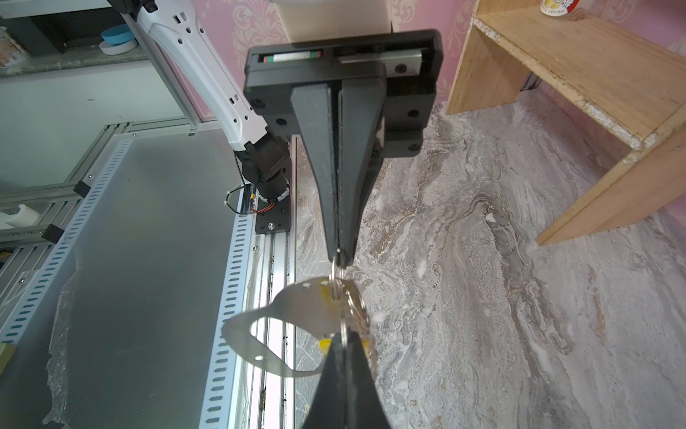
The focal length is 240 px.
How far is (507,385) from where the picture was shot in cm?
33.1

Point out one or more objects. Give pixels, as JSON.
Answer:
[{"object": "keyring", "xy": [289, 315]}]

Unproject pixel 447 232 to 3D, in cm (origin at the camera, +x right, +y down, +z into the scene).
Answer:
(19.8, 4.2, 46.6)

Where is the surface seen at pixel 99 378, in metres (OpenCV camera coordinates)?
(-0.372, 0.240, 0.364)

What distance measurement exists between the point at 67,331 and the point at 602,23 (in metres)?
1.062

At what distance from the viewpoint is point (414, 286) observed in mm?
413

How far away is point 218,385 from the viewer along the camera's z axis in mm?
350

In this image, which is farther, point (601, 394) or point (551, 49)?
point (551, 49)

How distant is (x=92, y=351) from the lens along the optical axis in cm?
38.5

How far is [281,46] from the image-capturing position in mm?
125

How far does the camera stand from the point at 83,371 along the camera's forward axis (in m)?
0.370

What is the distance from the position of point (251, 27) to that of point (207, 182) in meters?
0.363

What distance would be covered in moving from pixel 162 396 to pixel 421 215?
0.505 metres

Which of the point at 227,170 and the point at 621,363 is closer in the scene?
the point at 621,363

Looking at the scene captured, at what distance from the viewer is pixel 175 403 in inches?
13.42

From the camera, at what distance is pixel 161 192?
1.862 ft

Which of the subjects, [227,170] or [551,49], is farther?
[227,170]

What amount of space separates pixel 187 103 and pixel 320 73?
724mm
